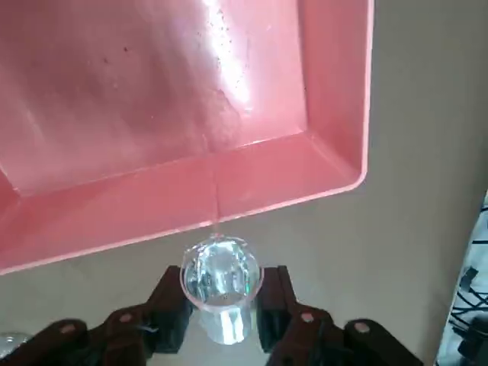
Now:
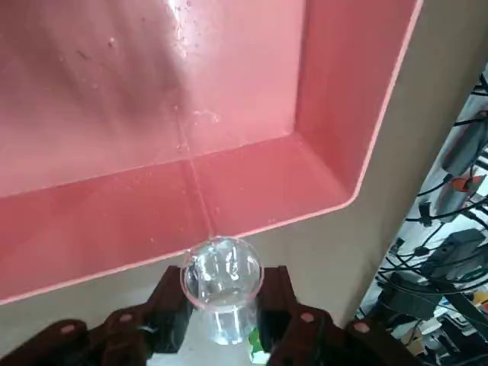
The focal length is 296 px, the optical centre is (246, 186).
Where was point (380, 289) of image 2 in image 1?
[460, 338]
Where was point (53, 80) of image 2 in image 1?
[83, 83]
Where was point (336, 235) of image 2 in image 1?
[382, 255]
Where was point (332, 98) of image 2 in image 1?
[329, 77]
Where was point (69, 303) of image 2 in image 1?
[104, 310]
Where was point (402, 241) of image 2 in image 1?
[475, 271]
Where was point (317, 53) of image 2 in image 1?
[312, 39]
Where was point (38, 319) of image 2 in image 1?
hidden
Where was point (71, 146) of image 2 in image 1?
[99, 143]
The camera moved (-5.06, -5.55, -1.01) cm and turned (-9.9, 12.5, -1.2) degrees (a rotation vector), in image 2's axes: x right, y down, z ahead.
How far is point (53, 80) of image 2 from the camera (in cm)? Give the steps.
Match in image 1: (83, 83)
Lens distortion: small
Corrected for the turn = (83, 83) rotated by (9.9, -12.5, 1.2) degrees = (-33, -9)
Shift in y = -9 - 80 = -89 px
Pixels from centre = -9 - 186 = -195 px
Depth = (focal length * move down - pixels from centre * move ahead) / shift = (296 * (-5.55) - (-195) * (-1.01)) / (-89) = (-1642.8 - 196.95) / (-89) = -1839.75 / (-89) = 20.7 cm
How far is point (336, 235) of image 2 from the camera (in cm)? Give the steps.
Match in image 1: (382, 255)
Lens distortion: small
Corrected for the turn = (382, 255) rotated by (9.9, -12.5, 1.2) degrees = (307, 202)
Shift in y = 202 - 235 = -33 px
Pixels from centre = 202 - 186 = 16 px
Depth = (focal length * move down - pixels from centre * move ahead) / shift = (296 * (-5.55) - 16 * (-1.01)) / (-33) = (-1642.8 - (-16.16)) / (-33) = -1626.64 / (-33) = 49.3 cm
